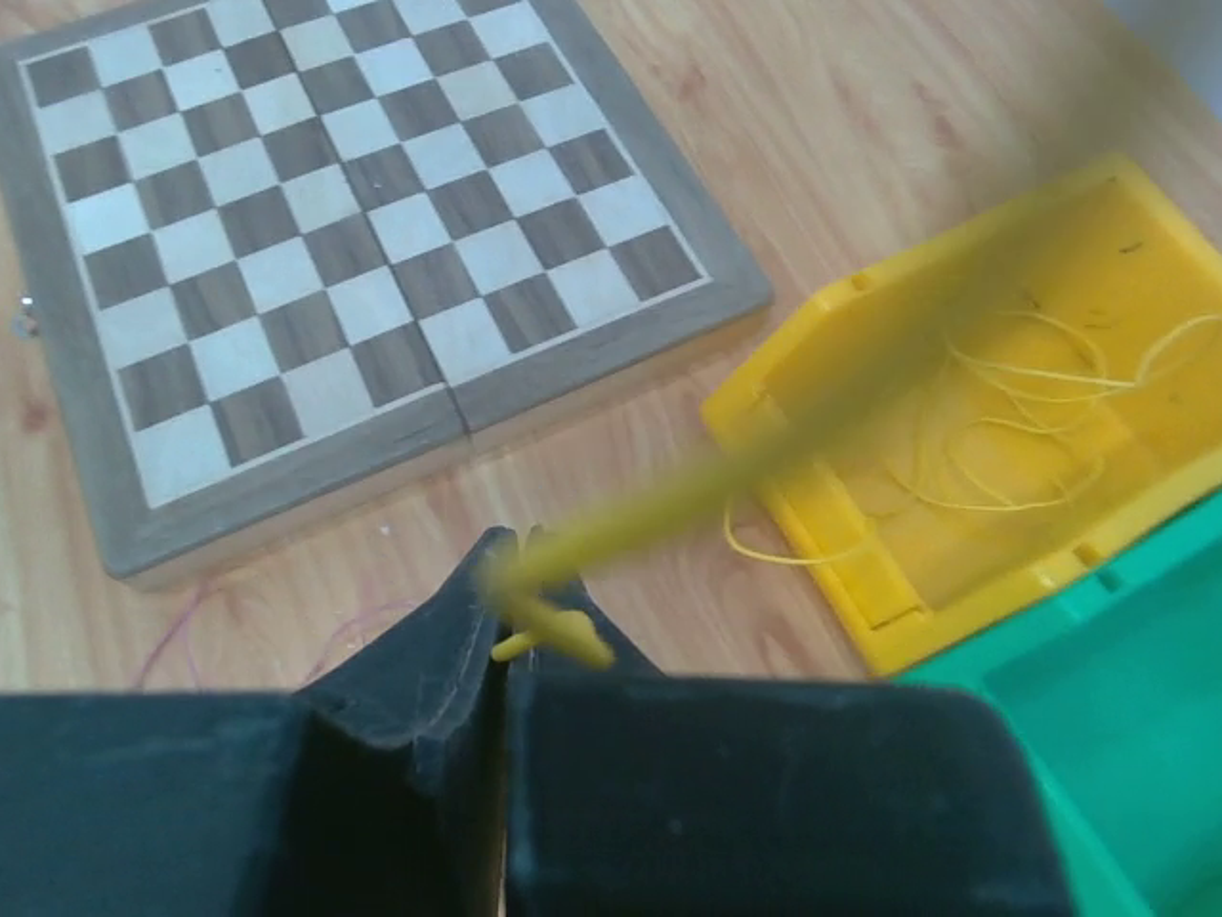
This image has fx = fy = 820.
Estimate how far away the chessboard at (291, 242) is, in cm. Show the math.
Actual size ≈ 28.6 cm
Opposite edges: (38, 327), (656, 121)
Apparent size = √((656 − 38)² + (327 − 121)²) = 651 px
Depth = focal length × actual size / apparent size = 820 × 28.6 / 651 = 36.0 cm
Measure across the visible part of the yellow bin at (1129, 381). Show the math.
Actual size ≈ 11.9 cm
Opposite edges: (929, 242), (1122, 547)
Apparent size = √((1122 − 929)² + (547 − 242)²) = 361 px
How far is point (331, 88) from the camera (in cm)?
38.9
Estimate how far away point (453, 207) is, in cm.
36.2
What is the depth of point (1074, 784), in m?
0.29
